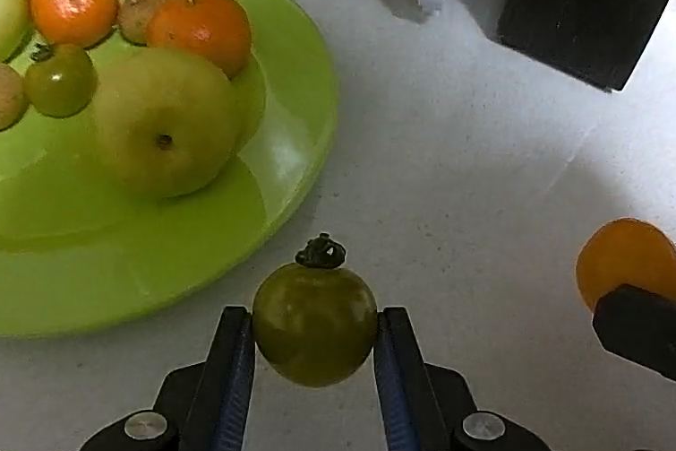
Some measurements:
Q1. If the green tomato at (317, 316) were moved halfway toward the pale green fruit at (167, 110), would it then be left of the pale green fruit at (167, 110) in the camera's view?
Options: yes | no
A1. no

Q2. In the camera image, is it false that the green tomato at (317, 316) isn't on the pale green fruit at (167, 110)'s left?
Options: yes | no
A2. no

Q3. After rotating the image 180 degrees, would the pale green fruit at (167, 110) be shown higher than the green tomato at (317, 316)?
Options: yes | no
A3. no

